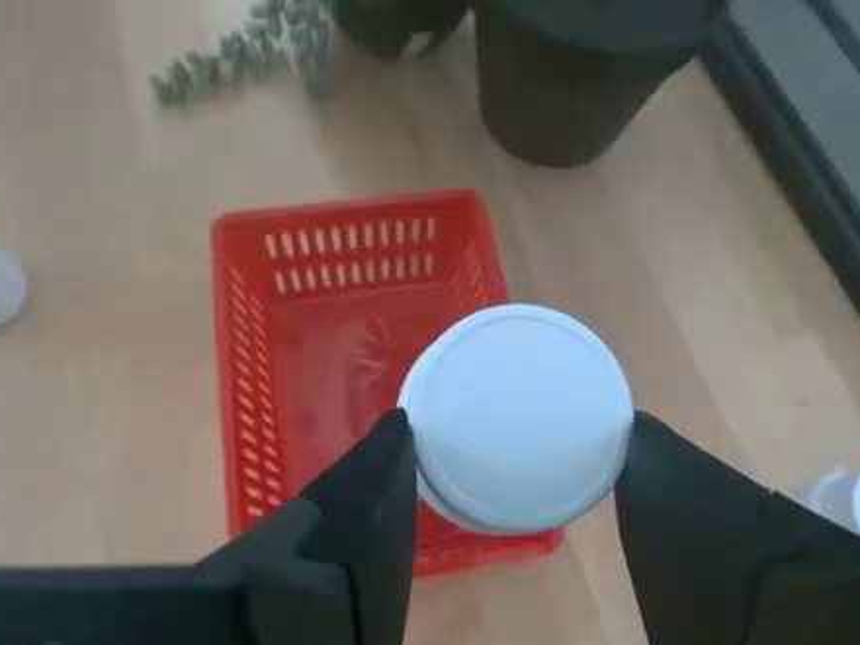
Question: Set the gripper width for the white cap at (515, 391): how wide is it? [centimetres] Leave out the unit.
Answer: 3.4

